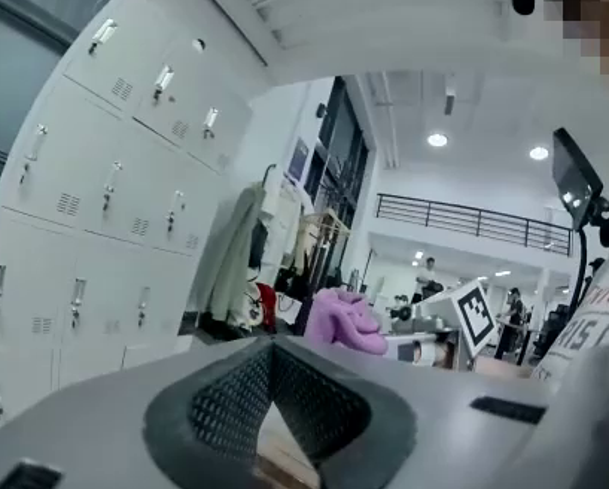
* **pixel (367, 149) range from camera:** 5.99 m.
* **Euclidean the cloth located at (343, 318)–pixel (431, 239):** 6.91 m.
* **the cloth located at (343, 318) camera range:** 0.17 m.
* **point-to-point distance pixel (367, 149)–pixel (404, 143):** 1.14 m.
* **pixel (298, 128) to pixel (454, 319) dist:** 2.63 m.
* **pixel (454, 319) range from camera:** 0.20 m.
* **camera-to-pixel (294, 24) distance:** 1.40 m.
